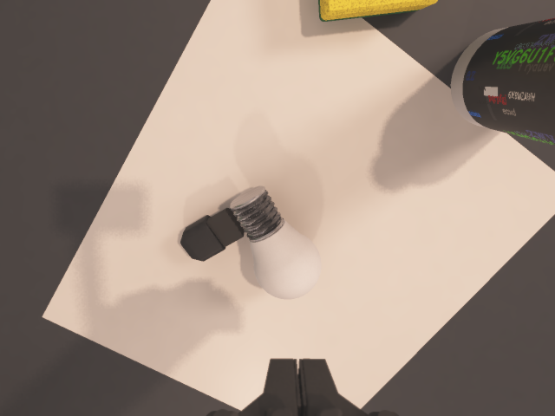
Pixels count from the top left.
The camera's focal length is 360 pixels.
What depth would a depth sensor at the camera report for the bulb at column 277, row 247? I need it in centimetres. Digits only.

21.8

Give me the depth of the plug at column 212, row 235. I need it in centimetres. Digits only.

23.7

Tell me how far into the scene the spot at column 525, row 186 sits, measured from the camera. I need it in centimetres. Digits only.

24.7

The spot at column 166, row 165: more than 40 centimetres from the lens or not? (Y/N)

N

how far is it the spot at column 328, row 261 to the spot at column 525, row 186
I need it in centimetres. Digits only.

14.4

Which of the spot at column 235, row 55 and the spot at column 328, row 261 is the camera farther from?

spot at column 328, row 261

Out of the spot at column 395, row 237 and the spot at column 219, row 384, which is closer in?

spot at column 395, row 237

